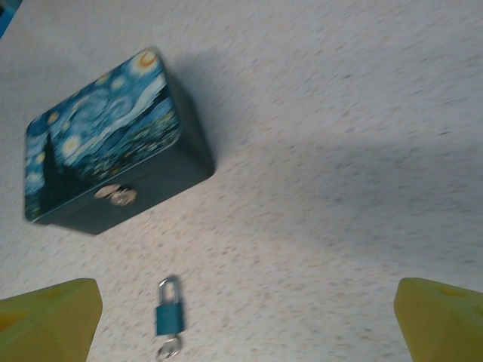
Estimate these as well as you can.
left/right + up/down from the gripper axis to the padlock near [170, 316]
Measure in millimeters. 65 left, 143 down
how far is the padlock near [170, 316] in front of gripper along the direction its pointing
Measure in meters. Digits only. 0.109
